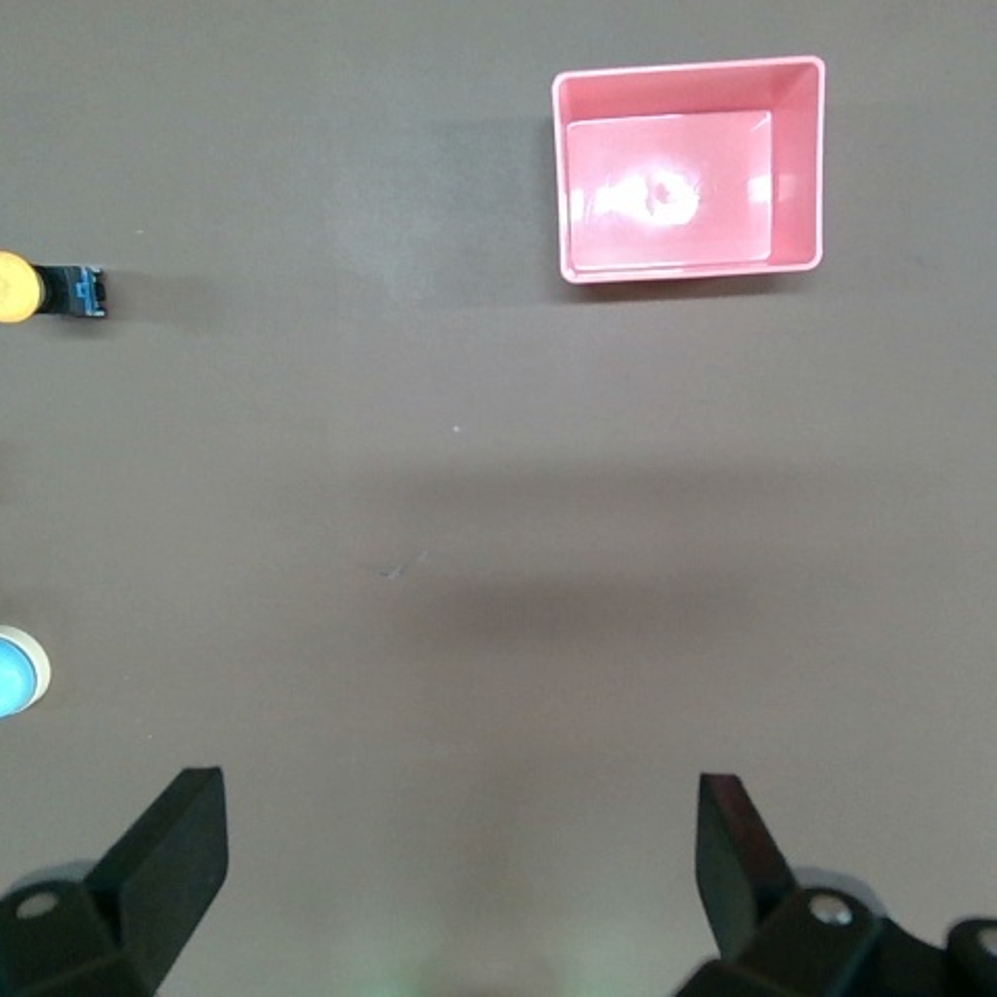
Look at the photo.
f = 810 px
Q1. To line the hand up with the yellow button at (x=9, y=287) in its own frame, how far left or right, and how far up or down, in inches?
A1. 10.7 left / 5.7 up

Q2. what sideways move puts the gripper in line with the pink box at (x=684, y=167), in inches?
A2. 4.5 right

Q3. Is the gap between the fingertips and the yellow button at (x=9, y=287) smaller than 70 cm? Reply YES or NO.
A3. YES

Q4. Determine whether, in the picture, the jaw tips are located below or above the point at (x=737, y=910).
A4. above

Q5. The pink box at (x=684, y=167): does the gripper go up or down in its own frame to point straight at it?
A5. up

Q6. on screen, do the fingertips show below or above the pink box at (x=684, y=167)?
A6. below

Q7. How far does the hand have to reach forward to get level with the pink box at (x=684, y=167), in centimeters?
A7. 36.0

